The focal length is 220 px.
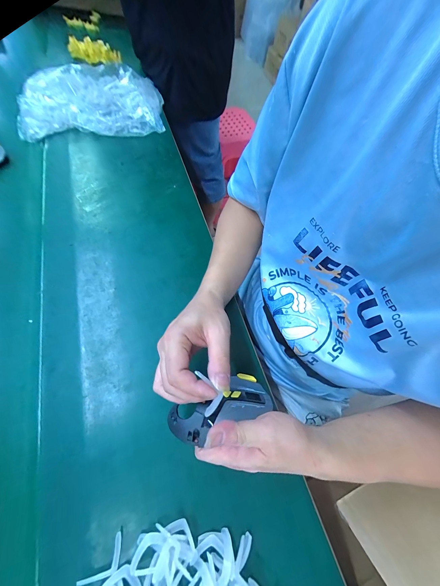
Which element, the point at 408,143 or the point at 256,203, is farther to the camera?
the point at 256,203

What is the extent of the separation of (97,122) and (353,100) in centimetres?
63.0

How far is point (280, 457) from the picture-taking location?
208mm

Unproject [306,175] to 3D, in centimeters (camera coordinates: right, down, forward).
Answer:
(9.1, -12.3, 23.1)

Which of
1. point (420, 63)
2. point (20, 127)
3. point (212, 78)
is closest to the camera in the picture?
point (420, 63)

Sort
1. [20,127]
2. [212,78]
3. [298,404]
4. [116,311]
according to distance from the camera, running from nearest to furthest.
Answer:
1. [116,311]
2. [298,404]
3. [20,127]
4. [212,78]

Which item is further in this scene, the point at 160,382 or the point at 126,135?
the point at 126,135

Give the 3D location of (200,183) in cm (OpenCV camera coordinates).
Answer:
(-8.1, -45.7, 91.8)

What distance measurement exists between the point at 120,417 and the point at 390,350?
32.9cm

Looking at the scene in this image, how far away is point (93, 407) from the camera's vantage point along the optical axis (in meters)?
0.295

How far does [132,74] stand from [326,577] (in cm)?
108.6

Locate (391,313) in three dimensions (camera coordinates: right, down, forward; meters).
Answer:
(0.164, 0.020, 0.210)

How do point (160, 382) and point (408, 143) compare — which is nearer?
point (408, 143)

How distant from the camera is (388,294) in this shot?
8.42 inches

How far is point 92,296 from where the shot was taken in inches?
14.18

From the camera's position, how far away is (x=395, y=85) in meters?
0.160

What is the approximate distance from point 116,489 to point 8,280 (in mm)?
392

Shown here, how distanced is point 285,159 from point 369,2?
0.109 metres

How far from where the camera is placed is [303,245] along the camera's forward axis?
26.3 centimetres

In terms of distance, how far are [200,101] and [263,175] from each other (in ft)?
2.211

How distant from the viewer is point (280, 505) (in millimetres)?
264

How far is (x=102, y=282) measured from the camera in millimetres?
375

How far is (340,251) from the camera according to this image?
230 millimetres
